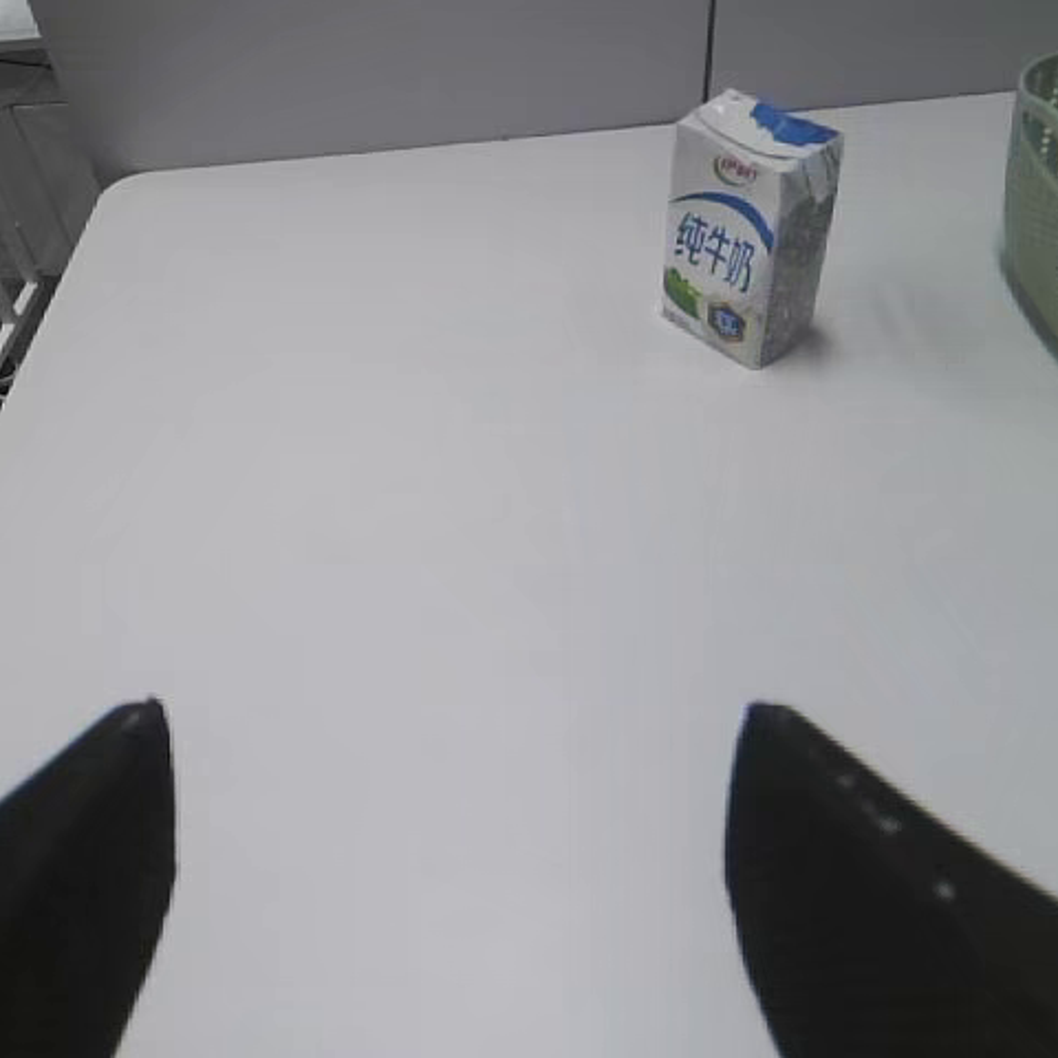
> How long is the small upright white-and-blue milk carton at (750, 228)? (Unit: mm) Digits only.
110
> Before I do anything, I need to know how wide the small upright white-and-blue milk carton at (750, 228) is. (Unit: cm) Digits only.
6.7
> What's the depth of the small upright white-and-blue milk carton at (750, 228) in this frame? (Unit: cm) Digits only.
44.4
